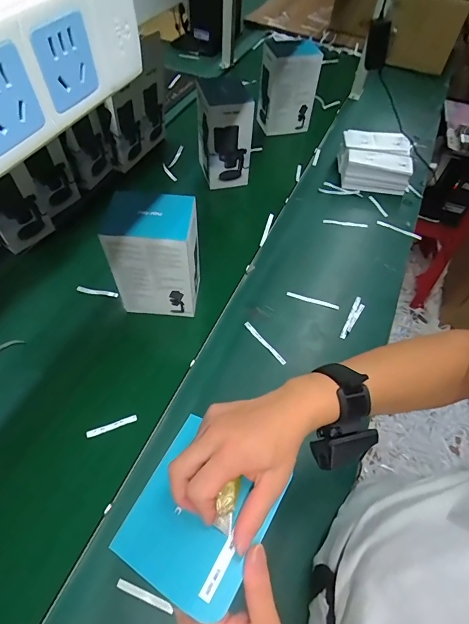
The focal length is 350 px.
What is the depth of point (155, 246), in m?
0.642
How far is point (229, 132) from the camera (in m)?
0.899
